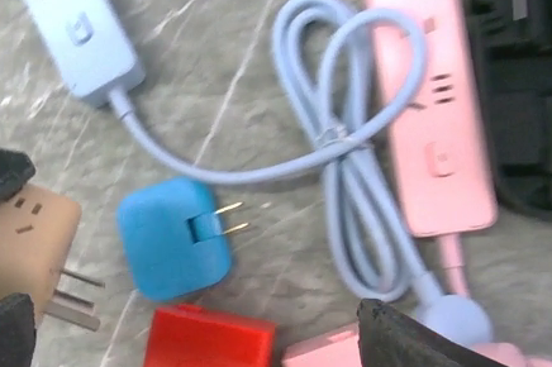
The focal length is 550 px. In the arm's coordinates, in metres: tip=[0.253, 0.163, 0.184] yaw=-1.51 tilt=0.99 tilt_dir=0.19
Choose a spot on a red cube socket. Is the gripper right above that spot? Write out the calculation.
Red cube socket: at (209, 346)
Going straight down, the gripper lands at: (264, 302)
Gap right in the picture ≈ -0.019 m
Gap up in the picture ≈ -0.020 m
Picture right, in the arm's axes = (cos(yaw), sin(yaw)) = (cos(-1.51), sin(-1.51)) = (0.061, -0.998)
Picture up, in the arm's axes = (-sin(yaw), cos(yaw)) = (0.998, 0.061)
Move = gap right × picture right + gap up × picture up = -0.019 × (0.061, -0.998) + (-0.020) × (0.998, 0.061) = (-0.021, 0.018) m
Goal = tip + move = (0.253, 0.163) + (-0.021, 0.018) = (0.232, 0.181) m
Length of the move = √((-0.021)² + 0.018²) = 0.028 m
Lined up (within 0.02 m)? 0.028 ≥ 0.02, so no
